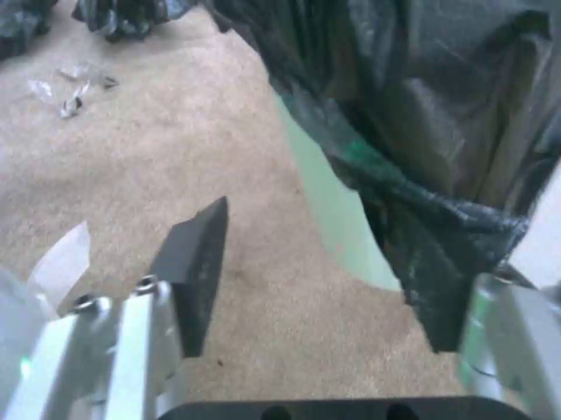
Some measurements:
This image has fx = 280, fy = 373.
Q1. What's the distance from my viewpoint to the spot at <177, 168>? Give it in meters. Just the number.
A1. 0.57

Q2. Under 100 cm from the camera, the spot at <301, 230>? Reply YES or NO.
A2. YES

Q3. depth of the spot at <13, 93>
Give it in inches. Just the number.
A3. 25

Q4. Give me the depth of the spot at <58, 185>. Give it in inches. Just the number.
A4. 20

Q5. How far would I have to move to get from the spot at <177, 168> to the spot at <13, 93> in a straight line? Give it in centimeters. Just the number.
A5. 41

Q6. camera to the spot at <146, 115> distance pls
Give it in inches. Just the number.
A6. 26

